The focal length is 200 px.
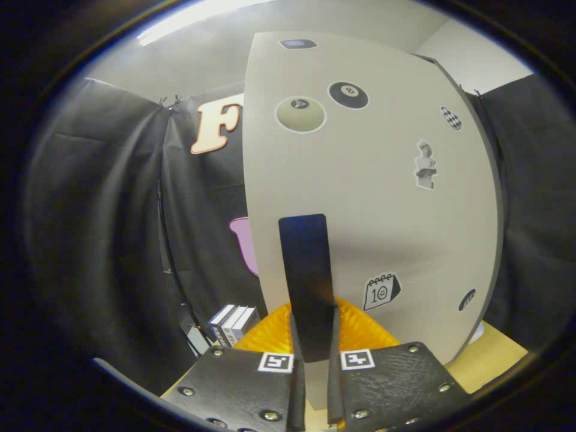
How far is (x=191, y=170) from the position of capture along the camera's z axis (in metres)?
0.775

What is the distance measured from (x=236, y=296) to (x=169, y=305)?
461mm

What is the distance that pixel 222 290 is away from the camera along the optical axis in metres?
0.771

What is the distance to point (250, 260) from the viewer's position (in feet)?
2.449

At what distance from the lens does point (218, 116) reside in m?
0.755

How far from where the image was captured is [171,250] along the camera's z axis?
0.796 meters

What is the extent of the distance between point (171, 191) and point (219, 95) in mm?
576

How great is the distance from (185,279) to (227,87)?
3.551 ft

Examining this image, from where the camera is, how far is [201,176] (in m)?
0.769

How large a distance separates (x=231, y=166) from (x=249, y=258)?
16.58 inches

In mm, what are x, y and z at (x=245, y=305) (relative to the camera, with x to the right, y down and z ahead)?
(-200, 436, 761)

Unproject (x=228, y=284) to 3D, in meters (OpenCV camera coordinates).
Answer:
(-0.260, 0.328, 0.766)

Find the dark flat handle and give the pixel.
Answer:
(304,282)

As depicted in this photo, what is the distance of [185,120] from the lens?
782 millimetres

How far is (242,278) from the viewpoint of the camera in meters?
0.756
